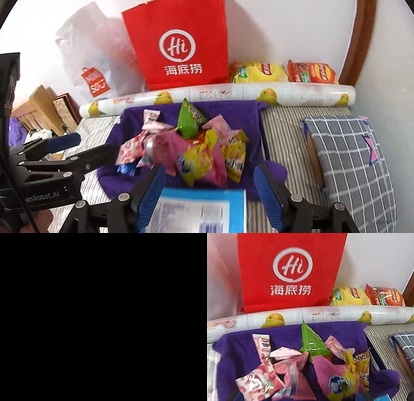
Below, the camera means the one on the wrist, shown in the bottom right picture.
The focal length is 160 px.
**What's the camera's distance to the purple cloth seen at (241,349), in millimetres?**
It's roughly 299 millimetres from the lens.

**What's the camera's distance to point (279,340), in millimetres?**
It's roughly 340 millimetres from the lens.

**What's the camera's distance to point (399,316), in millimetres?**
It's roughly 467 millimetres from the lens.

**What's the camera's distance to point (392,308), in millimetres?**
It's roughly 460 millimetres from the lens.

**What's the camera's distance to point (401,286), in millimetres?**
It's roughly 628 millimetres from the lens.

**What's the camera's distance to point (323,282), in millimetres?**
It's roughly 373 millimetres from the lens.

